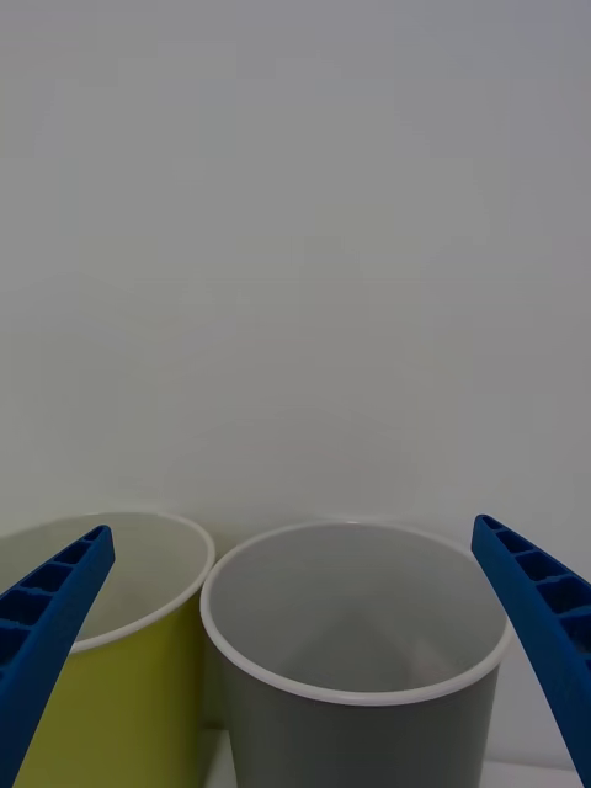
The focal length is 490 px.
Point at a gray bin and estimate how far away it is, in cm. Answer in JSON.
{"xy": [323, 655], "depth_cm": 44.4}
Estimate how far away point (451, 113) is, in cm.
36.3
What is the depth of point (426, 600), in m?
0.404
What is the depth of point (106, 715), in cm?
29.8
